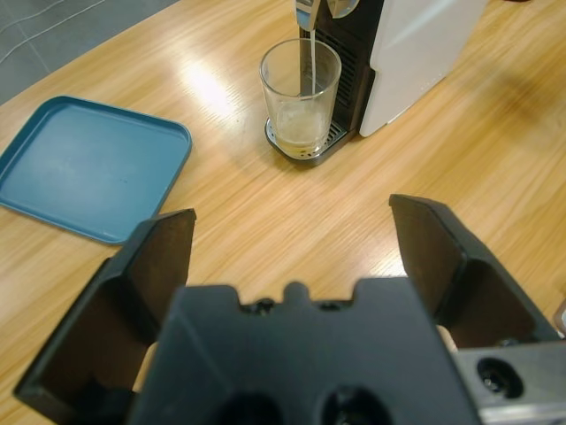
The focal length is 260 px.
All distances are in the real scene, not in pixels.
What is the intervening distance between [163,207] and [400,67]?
11.38 inches

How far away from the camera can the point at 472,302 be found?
0.08 m

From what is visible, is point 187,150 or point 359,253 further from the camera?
point 187,150

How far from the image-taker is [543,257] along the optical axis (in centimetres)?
27.1

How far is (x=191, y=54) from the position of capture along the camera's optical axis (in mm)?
391

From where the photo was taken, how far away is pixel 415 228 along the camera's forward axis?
0.332ft

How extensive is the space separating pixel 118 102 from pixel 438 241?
0.44m

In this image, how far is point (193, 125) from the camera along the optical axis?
34.5 centimetres

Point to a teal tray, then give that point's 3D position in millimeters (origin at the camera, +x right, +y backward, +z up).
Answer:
(84, 167), at (-255, -325, 77)

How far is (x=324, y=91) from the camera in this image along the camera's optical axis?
0.22m

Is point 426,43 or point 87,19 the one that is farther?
point 87,19

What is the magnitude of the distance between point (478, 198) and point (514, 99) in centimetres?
17.0

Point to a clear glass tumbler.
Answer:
[300,96]

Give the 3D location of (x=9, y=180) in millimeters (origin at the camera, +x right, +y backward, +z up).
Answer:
(-356, -323, 63)

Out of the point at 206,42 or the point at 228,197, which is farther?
the point at 206,42

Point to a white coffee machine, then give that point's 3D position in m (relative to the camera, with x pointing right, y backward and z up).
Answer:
(416,53), at (0.122, -0.251, 0.169)

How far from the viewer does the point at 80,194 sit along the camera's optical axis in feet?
1.02

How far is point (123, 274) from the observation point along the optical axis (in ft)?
0.24

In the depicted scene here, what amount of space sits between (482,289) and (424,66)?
1.003ft

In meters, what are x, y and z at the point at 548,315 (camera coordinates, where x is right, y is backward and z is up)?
(0.255, -0.251, -0.084)
